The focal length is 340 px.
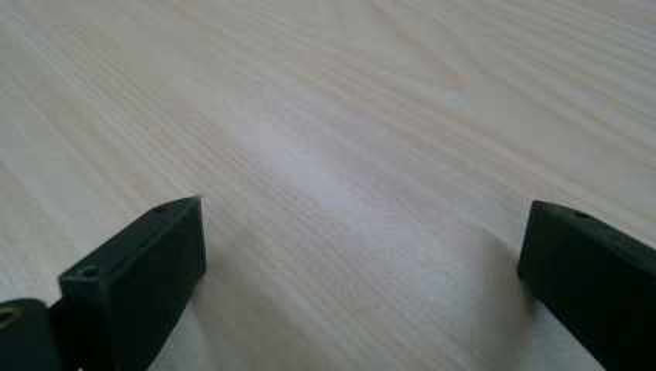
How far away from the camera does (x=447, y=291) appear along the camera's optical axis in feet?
0.314

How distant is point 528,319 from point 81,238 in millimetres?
134

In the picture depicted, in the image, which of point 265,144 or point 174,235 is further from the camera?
point 265,144

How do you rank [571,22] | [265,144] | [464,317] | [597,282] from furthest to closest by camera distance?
[571,22] > [265,144] > [464,317] > [597,282]

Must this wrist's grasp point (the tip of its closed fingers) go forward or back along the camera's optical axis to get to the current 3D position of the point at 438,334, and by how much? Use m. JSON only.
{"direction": "back", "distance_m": 0.022}

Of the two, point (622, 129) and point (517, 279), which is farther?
point (622, 129)

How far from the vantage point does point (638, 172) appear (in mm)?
114

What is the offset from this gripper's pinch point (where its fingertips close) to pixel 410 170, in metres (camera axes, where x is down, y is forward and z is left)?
(-0.011, 0.002, -0.019)

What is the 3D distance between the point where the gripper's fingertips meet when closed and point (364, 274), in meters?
0.024

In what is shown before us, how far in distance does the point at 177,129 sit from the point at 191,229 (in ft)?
0.198

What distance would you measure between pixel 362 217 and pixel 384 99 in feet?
0.162

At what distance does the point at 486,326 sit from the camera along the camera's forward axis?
0.300ft

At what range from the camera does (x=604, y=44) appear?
0.468ft

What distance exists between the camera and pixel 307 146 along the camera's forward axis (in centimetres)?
11.9

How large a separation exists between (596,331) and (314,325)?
2.46 inches

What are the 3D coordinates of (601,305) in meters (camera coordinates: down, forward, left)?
(0.023, 0.063, -0.052)

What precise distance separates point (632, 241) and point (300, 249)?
77 mm

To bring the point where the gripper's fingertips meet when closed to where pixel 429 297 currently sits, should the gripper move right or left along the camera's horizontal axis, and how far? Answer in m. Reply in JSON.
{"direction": "right", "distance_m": 0.020}

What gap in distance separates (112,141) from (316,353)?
101 millimetres

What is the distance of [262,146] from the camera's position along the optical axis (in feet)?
0.390

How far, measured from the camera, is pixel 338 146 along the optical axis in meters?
0.119

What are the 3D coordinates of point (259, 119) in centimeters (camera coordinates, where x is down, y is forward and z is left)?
(-2.4, 12.4, 2.5)

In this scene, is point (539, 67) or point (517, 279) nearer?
point (517, 279)

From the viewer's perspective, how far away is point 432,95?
0.425 feet

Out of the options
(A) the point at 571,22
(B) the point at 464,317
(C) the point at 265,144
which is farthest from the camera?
(A) the point at 571,22

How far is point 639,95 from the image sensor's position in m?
0.130

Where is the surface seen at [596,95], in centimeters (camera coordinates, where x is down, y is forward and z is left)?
(-3.5, 13.0, -10.5)
